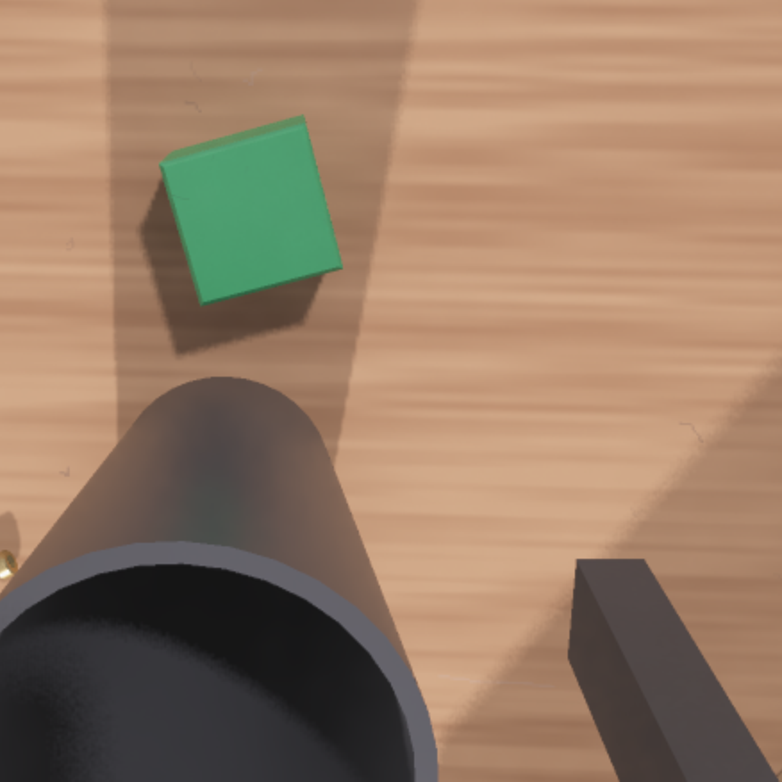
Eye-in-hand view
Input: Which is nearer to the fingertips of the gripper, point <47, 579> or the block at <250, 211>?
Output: point <47, 579>
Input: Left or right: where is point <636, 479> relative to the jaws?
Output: right
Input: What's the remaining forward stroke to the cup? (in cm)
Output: 8
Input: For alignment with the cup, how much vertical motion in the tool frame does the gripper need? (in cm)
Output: 6 down
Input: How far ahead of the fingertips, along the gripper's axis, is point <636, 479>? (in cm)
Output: 11
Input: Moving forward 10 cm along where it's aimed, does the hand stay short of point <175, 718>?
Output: no
